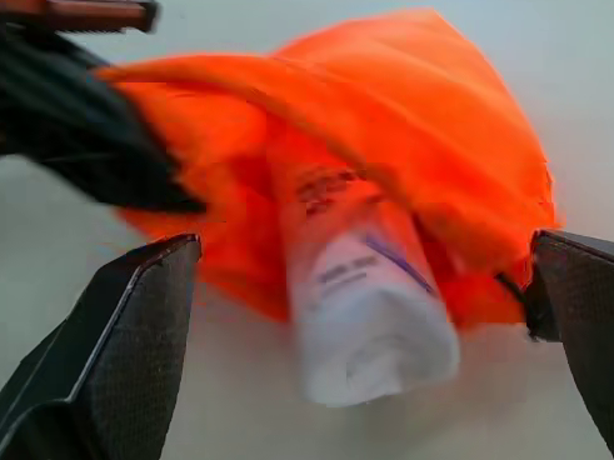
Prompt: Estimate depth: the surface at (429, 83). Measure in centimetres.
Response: Roughly 14 cm.

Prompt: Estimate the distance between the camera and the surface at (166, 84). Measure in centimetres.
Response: Roughly 13 cm.

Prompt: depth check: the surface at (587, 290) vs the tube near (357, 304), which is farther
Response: The tube near (357, 304).

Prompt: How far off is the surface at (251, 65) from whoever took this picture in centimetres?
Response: Roughly 12 cm.

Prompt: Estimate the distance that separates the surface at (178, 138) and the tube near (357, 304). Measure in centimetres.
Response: Roughly 6 cm.

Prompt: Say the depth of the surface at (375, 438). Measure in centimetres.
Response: Roughly 13 cm.

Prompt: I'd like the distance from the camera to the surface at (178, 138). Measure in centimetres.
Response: Roughly 12 cm.

